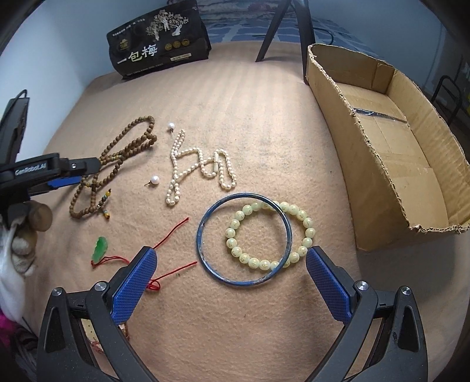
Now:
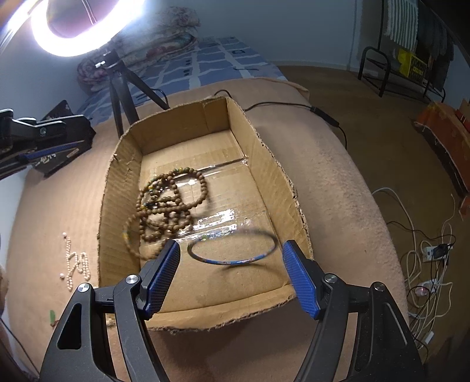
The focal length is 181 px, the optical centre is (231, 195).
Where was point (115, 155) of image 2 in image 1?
[313, 56]
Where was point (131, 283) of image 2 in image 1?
on the gripper
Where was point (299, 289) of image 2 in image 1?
on the gripper
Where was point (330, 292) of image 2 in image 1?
on the gripper
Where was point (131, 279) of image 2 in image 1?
on the gripper
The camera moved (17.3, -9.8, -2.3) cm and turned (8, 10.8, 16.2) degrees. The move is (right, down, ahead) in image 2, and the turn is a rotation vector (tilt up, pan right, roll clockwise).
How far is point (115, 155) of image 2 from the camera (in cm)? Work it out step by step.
Same point in image 1: (313, 56)
Lens distortion: too large to triangulate
Depth: about 19.9 cm
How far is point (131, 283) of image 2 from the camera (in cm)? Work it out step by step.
Same point in image 1: it moves with the camera, so can't triangulate
Depth: about 6.6 cm
